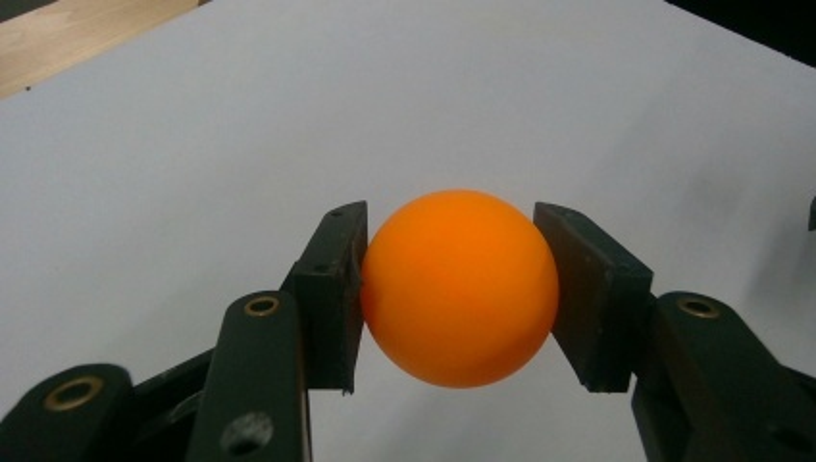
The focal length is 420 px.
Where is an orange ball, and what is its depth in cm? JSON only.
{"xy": [460, 291], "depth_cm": 8.0}
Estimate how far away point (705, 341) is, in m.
0.063
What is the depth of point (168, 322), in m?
0.183
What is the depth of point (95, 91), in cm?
24.6
